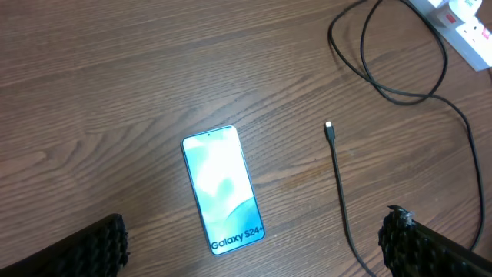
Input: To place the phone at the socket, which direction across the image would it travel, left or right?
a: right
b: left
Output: a
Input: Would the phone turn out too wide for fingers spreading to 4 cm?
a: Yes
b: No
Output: a
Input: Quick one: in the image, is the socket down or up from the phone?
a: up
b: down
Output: a
